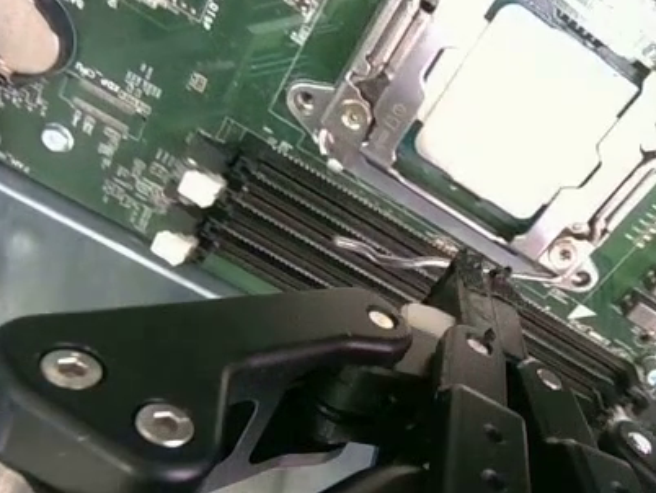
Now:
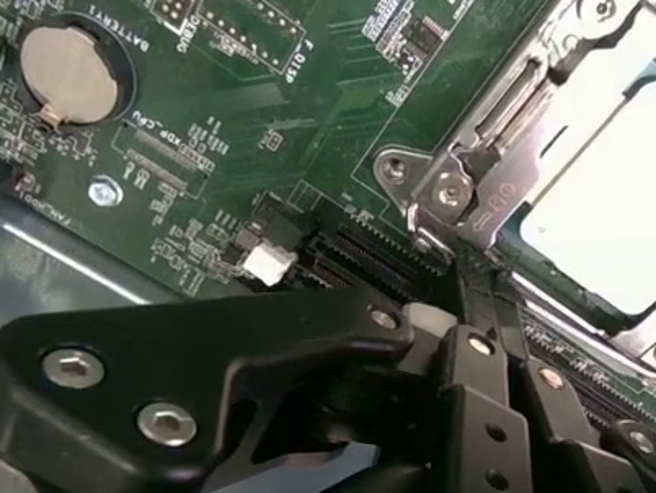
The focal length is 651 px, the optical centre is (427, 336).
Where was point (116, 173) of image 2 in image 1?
[66, 121]
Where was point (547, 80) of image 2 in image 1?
[420, 10]
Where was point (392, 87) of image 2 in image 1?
[295, 27]
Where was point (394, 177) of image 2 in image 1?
[305, 109]
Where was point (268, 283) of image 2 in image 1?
[202, 206]
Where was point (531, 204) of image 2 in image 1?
[422, 122]
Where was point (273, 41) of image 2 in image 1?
out of view
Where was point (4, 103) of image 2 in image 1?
out of view
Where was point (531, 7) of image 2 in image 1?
out of view
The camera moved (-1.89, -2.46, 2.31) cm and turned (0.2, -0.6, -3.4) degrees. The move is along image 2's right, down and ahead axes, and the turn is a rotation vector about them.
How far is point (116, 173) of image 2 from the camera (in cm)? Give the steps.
In image 1: (66, 121)
Lens distortion: small
Without the rotation = (66, 121) rotated by (-0.2, 0.6, 3.4) degrees = (88, 104)
Disparity in y = 104 - 173 = -69 px
Pixels from centre = 104 - 336 = -232 px
Depth = (focal length * move down - pixels from centre * move ahead) / disparity = (651 * (-2.46) - (-232) * 2.31) / (-69) = (-1601.46 - (-535.92)) / (-69) = -1065.54 / (-69) = 15.4 cm
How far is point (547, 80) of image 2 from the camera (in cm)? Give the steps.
In image 1: (420, 10)
Lens distortion: small
Without the rotation = (420, 10) rotated by (-0.2, 0.6, 3.4) degrees = (446, 13)
Disparity in x = 446 - 547 = -101 px
Pixels from centre = 446 - 427 = 19 px
Depth = (focal length * move right - pixels from centre * move ahead) / disparity = (651 * (-1.89) - 19 * 2.31) / (-101) = (-1230.39 - 43.89) / (-101) = -1274.28 / (-101) = 12.6 cm
